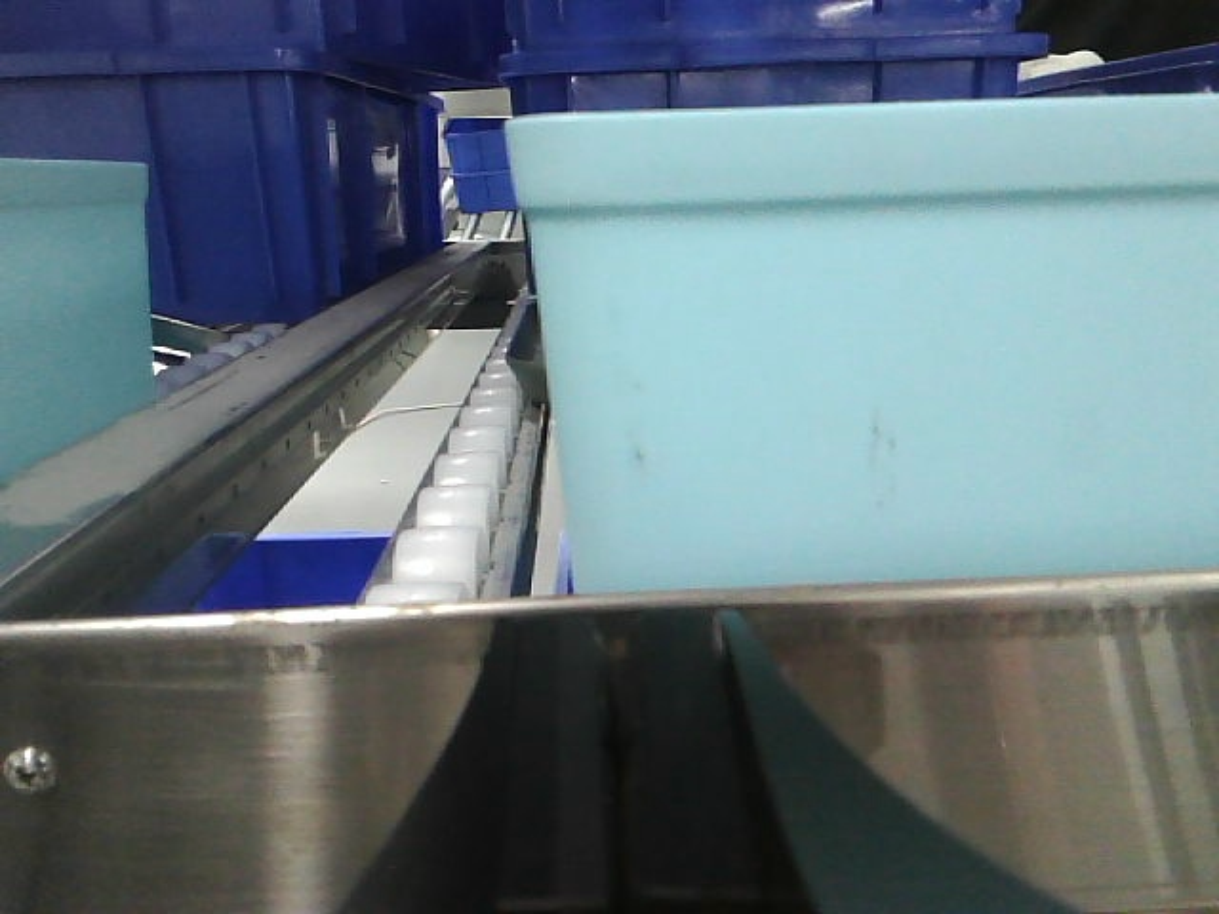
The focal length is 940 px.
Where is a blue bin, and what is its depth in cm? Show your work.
Pixel: (294, 195)
Edges: (213, 323), (224, 74)
Size in pixels = sqrt((224 - 213)**2 + (323 - 74)**2) = 249 px
Actual size ~ 15.1 cm
Depth = focal length * actual size / size in pixels = 940 * 15.1 / 249 = 57.0 cm
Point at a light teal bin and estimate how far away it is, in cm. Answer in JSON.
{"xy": [865, 341], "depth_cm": 21.0}
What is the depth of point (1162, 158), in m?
0.195
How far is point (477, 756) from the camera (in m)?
0.084
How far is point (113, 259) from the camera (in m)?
0.373
